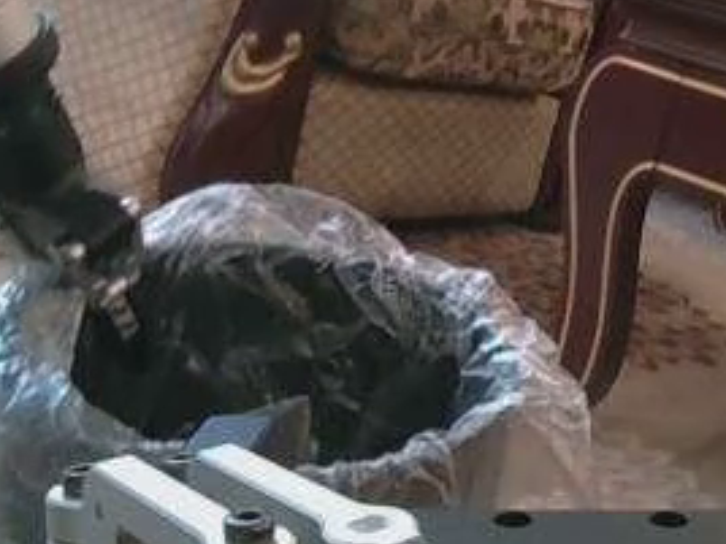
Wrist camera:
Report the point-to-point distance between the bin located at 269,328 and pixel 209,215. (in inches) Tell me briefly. Best guess: 2.6 inches.
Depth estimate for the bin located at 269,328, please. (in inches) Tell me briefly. It's 21.4 inches away.
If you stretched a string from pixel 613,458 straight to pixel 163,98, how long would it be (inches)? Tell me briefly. Looks like 26.8 inches.
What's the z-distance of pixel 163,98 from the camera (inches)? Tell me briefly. About 51.9 inches.
